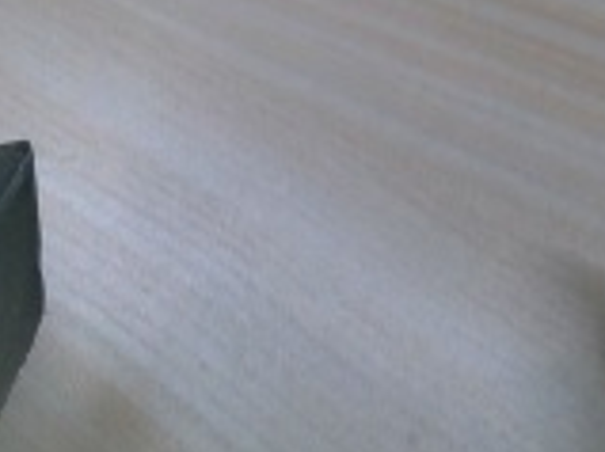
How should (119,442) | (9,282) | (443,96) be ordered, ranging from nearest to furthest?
(9,282), (119,442), (443,96)

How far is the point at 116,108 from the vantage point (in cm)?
13.9

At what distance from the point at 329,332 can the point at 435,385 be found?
0.62 inches

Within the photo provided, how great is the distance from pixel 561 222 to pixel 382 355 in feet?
0.108

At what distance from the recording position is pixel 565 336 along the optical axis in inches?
4.52

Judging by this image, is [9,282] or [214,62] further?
[214,62]

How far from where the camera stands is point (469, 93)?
0.135 m

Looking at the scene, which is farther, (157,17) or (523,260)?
(157,17)

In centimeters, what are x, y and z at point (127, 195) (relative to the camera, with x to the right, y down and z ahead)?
(-2.8, -0.5, 13.0)

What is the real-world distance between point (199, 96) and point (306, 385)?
0.053 meters

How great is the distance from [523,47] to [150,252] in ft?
0.229

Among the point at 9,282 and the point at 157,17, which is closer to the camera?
the point at 9,282

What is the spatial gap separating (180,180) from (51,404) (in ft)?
0.127

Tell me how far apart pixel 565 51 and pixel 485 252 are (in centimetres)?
4.0

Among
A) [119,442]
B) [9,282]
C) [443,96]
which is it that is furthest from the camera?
[443,96]

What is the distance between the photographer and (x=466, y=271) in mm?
120

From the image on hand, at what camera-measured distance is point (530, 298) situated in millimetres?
118

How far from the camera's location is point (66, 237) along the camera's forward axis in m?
0.128

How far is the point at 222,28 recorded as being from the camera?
14.5 centimetres

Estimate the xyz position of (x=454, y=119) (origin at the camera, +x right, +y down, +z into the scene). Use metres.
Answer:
(0.024, -0.017, 0.132)

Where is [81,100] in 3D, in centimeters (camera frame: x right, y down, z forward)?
(-3.8, -2.2, 14.0)

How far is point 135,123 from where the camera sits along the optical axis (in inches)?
5.38

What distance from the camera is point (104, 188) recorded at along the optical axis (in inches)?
5.17
